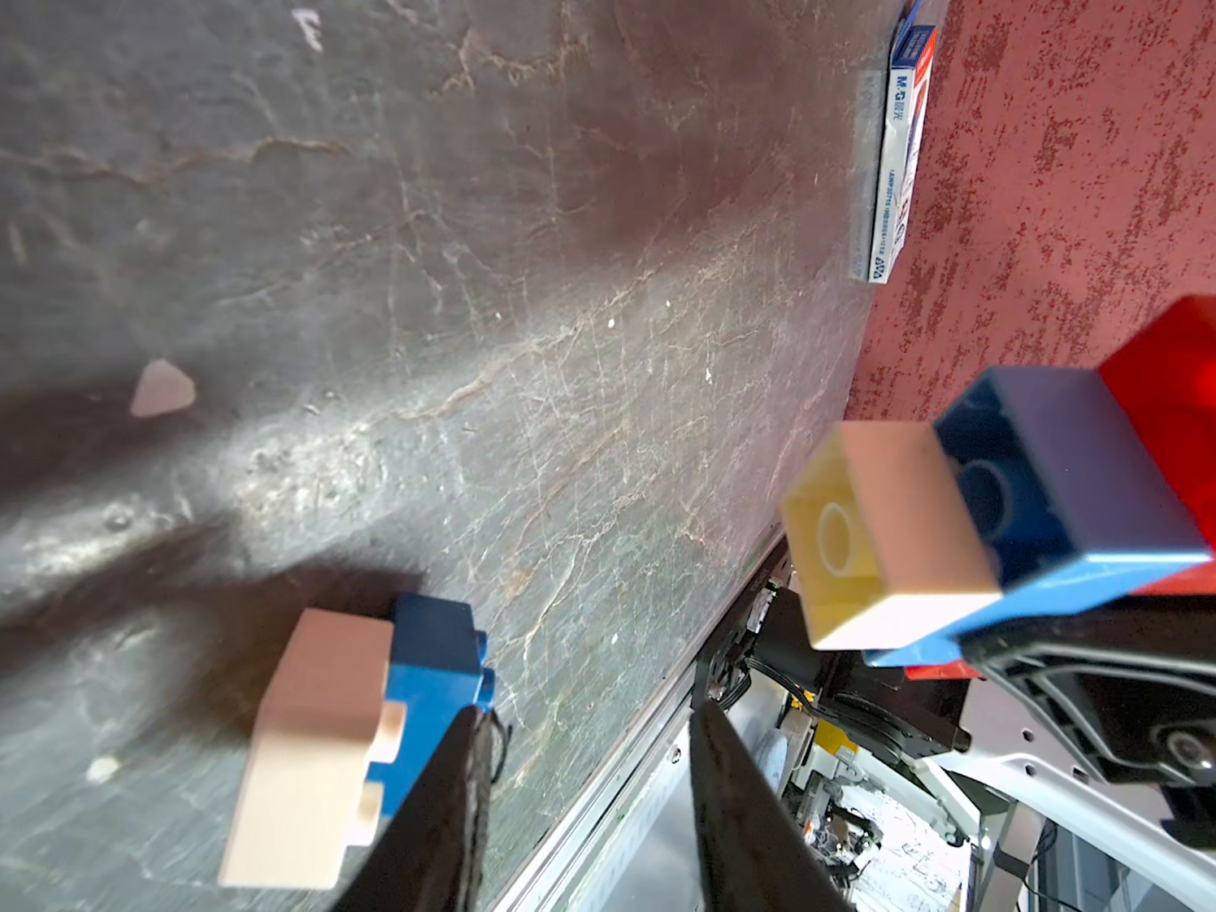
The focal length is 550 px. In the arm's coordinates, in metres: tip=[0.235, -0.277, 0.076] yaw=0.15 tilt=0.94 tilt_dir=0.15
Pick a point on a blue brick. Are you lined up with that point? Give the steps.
Blue brick: pixel (1101, 534)
Where the gripper would land if lowered straight down: (367, 572)
Error right in the picture ≈ 0.042 m
Error up in the picture ≈ 0.040 m
Picture right, in the arm's axes = (cos(yaw), sin(yaw)) = (cos(0.15), sin(0.15)) = (0.989, 0.149)
Picture up, in the arm's axes = (-sin(yaw), cos(yaw)) = (-0.149, 0.989)
Move = error right × picture right + error up × picture up = 0.042 × (0.989, 0.149) + 0.040 × (-0.149, 0.989) = (0.036, 0.046) m
Target = tip + move = (0.235, -0.277) + (0.036, 0.046) = (0.271, -0.231) m
Distance to move = √(0.036² + 0.046²) = 0.058 m
Lined up (within 0.02 m)? 0.058 ≥ 0.02, so no
